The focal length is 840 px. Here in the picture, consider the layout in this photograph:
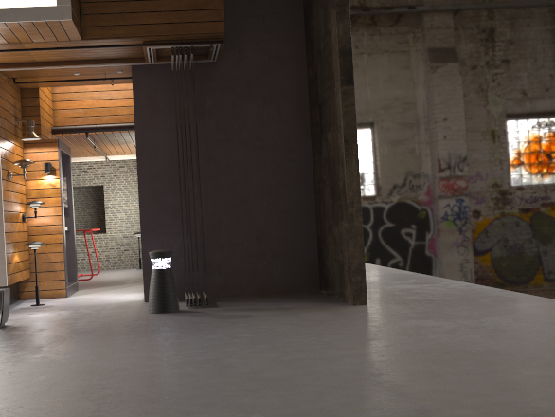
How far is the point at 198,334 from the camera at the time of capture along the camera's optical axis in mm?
7265

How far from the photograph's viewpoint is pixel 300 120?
429 inches

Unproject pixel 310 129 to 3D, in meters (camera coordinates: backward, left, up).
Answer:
(-10.92, -0.42, 1.03)

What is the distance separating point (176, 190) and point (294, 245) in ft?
5.48

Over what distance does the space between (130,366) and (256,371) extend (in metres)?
0.98

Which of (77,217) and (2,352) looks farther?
(77,217)

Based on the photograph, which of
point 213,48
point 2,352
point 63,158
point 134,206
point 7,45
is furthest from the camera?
point 134,206

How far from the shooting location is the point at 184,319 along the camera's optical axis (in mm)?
8413

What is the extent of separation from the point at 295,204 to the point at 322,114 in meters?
1.39

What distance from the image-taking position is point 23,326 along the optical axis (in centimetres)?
857

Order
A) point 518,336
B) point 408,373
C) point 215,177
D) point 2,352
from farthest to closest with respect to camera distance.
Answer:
point 215,177
point 2,352
point 518,336
point 408,373

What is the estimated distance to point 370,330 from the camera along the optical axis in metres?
6.96

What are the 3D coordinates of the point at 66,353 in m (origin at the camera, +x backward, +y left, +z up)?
(-6.52, 1.66, -1.14)

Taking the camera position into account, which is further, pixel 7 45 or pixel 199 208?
pixel 199 208

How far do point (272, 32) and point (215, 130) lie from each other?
1469 mm

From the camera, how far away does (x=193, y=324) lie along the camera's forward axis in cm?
798

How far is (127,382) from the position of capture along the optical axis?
5.15 meters

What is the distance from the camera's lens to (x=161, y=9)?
9309 mm

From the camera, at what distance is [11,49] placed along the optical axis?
917 centimetres

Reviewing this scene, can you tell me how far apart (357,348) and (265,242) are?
4.86 meters

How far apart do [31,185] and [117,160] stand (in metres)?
7.94

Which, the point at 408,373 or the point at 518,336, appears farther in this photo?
the point at 518,336

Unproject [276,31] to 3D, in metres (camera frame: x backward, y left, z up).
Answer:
(-10.89, 0.02, 2.29)
